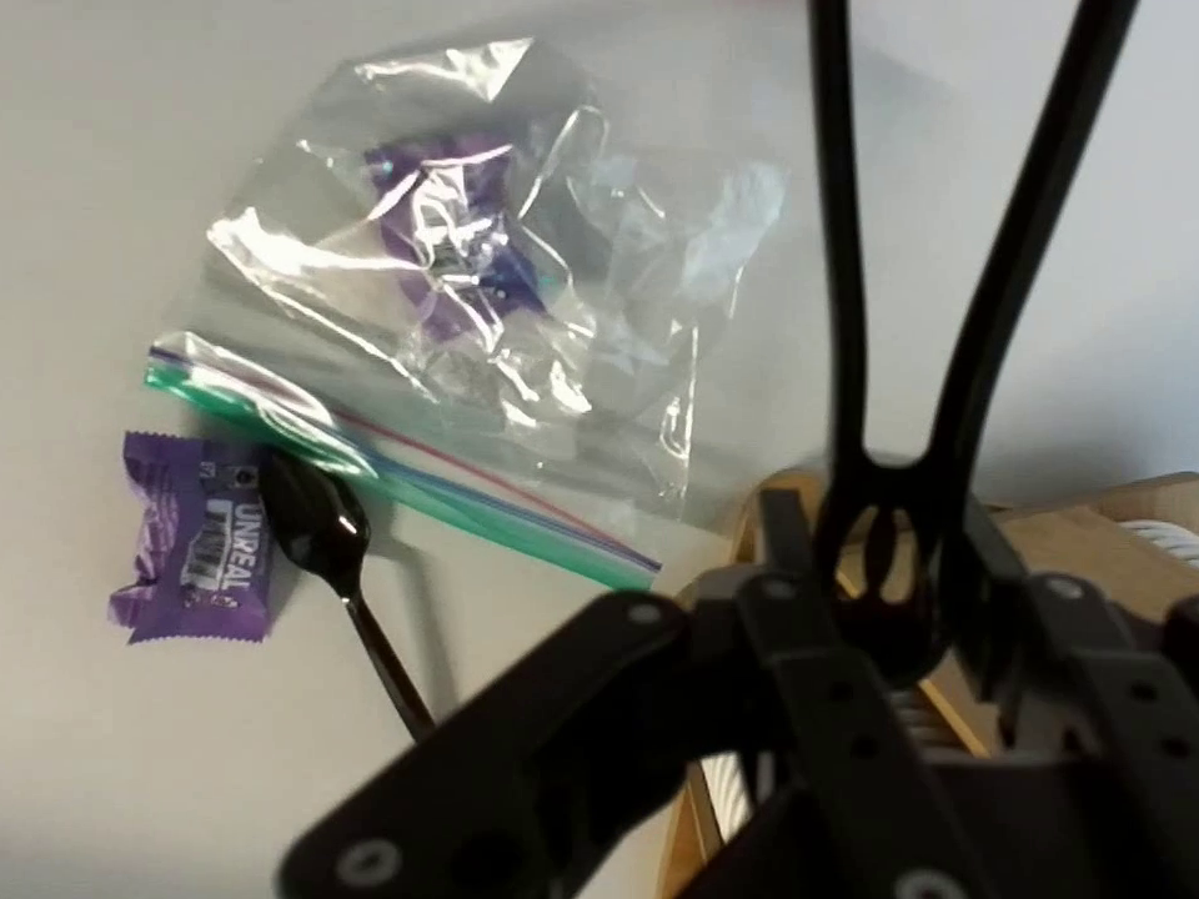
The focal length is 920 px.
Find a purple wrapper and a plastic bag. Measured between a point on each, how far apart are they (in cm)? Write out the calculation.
Purple wrapper: at (195, 597), depth ≈ 30.6 cm
Plastic bag: at (456, 314), depth ≈ 29.7 cm
Gap in the image plane ≈ 12.9 cm
Depth gap = 30.6 − 29.7 = 0.9 cm
Total distance = √(gap in the image plane² + depth gap²) = √(12.9² + 0.9²) = 12.9 cm
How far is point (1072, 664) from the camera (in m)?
0.103
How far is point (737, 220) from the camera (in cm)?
31.2
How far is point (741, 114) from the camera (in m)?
0.303
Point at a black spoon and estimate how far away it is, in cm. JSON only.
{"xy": [311, 503], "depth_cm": 30.3}
